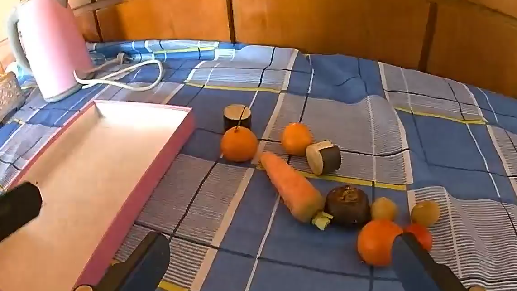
Looking at a transparency of this image from its reverse side, is the orange at (377, 237) to the left or right?
Left.
Hooking the tray at (95, 174) and towing it rightward across the picture would take it which way, away from the centre or toward the centre?
Toward the centre.
If the left and right halves of the photo were swapped, would the part of the tray at (95, 174) end up in the left half?
No.
